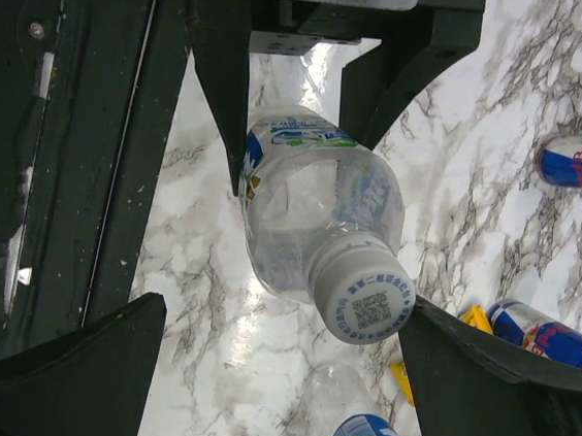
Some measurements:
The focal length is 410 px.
[request] A hand reaching in from which edge of the photo is more likely to knock the marble, left or right?
[reply] right
[request] If the image were cropped to keep only x >= width / 2, would the marble be cut out?
[reply] no
[request] Relative to the small whitish bottle cap @ column 364, row 296, does the marble belong to the foreground or the background of the shot?
[reply] the background
